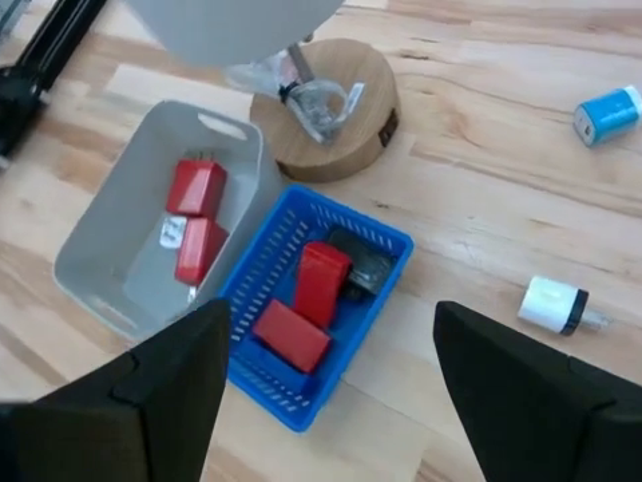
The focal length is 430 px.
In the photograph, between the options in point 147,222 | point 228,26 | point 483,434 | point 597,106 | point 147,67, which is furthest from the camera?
point 147,67

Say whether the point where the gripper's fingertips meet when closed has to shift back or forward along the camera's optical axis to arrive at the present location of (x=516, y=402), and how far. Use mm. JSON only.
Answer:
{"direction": "back", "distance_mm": 35}

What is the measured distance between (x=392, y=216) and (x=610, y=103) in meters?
0.18

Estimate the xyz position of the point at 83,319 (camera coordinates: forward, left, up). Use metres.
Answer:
(0.441, 0.252, -0.083)

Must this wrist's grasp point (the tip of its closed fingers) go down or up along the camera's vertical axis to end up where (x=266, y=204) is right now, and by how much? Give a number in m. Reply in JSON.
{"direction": "up", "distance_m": 0.051}

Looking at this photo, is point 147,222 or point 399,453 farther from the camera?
point 147,222

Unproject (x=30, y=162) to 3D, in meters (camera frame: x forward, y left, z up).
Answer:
(0.561, 0.396, 0.106)

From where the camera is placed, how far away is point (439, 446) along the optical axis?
309 mm

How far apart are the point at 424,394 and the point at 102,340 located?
1.034ft

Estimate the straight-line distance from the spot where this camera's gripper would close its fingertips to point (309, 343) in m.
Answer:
0.24

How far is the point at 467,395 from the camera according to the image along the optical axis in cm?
9.1

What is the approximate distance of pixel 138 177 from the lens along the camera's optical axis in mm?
410

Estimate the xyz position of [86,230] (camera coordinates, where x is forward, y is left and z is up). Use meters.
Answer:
(0.383, 0.216, 0.009)

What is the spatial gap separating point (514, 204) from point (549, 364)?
0.30 metres

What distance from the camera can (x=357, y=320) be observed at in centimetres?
34.9

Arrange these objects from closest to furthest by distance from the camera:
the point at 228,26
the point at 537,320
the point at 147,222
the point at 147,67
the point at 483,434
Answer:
the point at 483,434 → the point at 228,26 → the point at 537,320 → the point at 147,222 → the point at 147,67

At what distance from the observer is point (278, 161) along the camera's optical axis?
0.40 m

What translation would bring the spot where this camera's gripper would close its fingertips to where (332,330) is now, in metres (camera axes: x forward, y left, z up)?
(0.243, -0.005, -0.053)

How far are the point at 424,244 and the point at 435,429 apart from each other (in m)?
0.14

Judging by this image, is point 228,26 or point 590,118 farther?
point 590,118

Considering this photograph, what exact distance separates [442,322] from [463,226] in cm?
26.9

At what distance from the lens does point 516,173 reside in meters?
0.36

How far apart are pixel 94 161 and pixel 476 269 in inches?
17.98

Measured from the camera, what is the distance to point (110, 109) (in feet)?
1.79

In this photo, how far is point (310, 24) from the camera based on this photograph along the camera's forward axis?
24.2cm

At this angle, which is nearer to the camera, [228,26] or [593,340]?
[228,26]

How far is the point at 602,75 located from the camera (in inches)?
14.43
